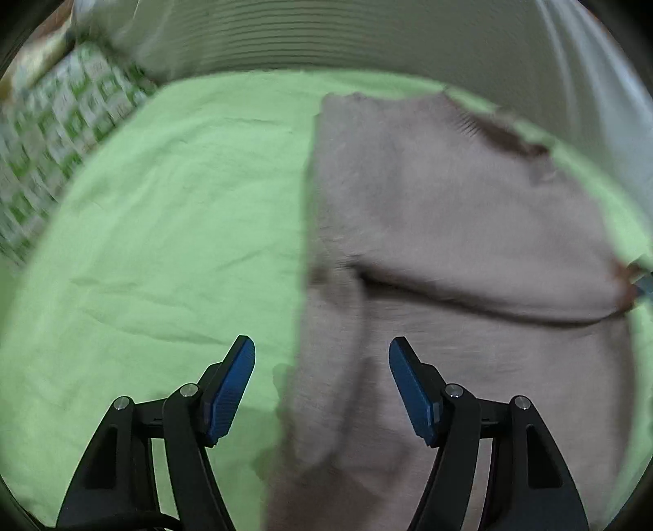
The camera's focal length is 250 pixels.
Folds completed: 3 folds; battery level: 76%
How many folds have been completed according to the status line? Three folds have been completed.
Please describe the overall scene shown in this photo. A greyish-brown garment lies partly folded on a light green sheet. Pale fabric runs along the top of the view, and a green and white patterned fabric is visible at the upper left. Two black gripper fingers with blue pads extend into the view from the bottom.
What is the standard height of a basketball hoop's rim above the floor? The rim of a standard basketball hoop is 10 feet, or about 3.05 metres, above the floor.
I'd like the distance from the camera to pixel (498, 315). 14.4 cm.
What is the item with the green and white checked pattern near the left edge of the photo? A piece of patterned fabric
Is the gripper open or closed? The gripper is open.
